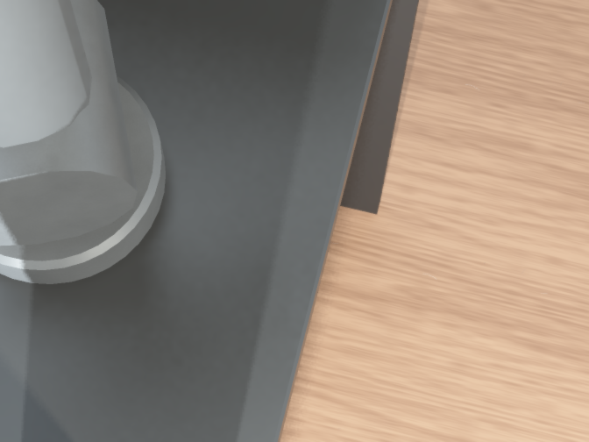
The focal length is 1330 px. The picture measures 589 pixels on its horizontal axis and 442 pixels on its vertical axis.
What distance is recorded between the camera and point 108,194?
681 mm

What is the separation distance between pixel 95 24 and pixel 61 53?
0.099m

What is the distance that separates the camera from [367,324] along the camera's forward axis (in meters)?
1.569

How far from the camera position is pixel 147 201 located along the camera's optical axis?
0.750 meters

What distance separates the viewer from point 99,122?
0.666 m

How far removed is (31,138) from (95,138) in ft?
0.115

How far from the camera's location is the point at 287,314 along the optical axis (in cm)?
76.2

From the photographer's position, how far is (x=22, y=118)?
0.616 meters

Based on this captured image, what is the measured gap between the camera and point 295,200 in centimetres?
78.5

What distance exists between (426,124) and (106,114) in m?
1.017

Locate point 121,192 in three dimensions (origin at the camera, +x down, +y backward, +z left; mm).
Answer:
(-15, -682, 89)

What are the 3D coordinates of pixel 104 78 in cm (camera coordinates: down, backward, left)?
(-7.3, -68.3, 9.7)

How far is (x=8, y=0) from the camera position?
20.67 inches

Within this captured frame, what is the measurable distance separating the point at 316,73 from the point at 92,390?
9.23 inches

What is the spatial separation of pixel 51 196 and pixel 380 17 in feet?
0.862

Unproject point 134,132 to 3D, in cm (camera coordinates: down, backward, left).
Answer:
(-5.0, -76.1, 9.2)

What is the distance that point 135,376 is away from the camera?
749mm
